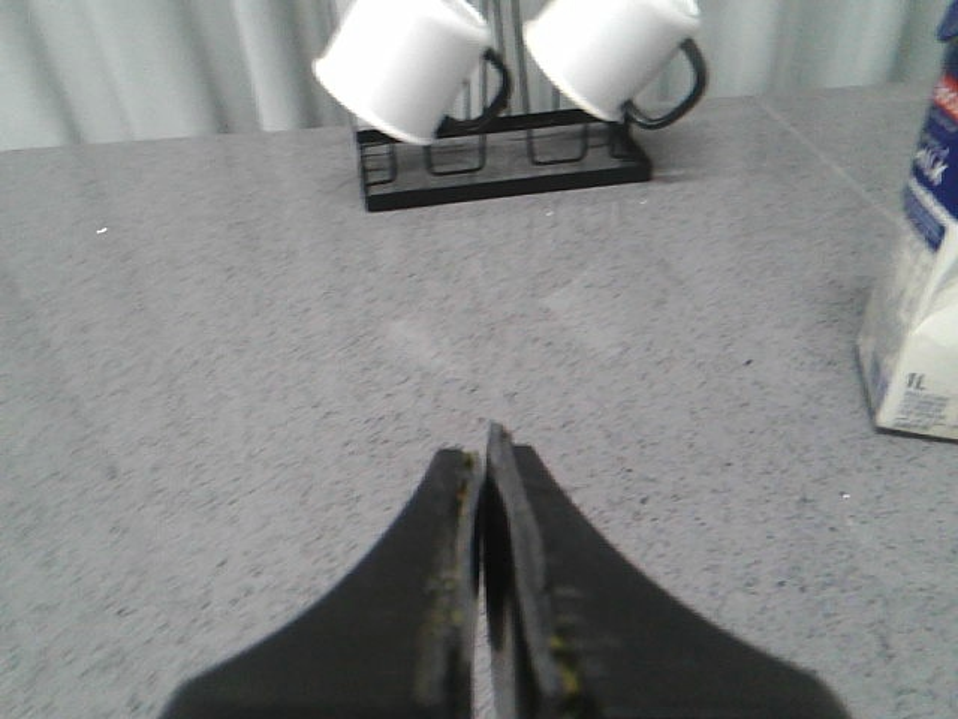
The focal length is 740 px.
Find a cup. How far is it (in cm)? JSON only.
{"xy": [397, 60], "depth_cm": 45.5}
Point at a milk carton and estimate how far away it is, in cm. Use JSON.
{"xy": [909, 333], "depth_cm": 31.3}
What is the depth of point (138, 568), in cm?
30.7
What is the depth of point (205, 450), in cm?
36.0
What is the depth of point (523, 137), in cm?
62.6
